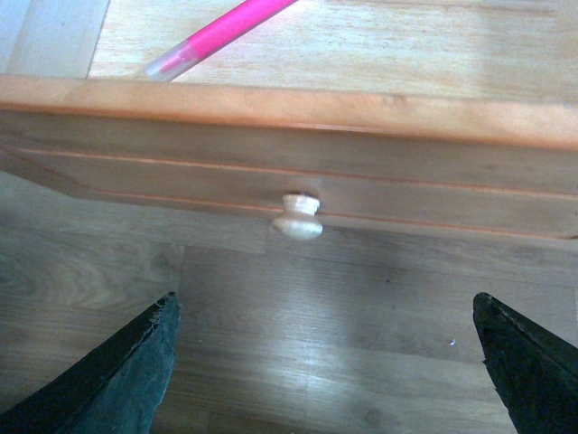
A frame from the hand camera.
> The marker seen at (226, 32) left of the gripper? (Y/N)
Y
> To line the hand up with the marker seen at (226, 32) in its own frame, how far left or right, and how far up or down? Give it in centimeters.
left by 5.1 cm, up by 6.0 cm
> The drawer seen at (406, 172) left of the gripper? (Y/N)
N
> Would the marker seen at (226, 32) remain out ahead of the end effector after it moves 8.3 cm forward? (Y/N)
Y
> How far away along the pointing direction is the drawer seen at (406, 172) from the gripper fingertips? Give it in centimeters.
4.6 cm
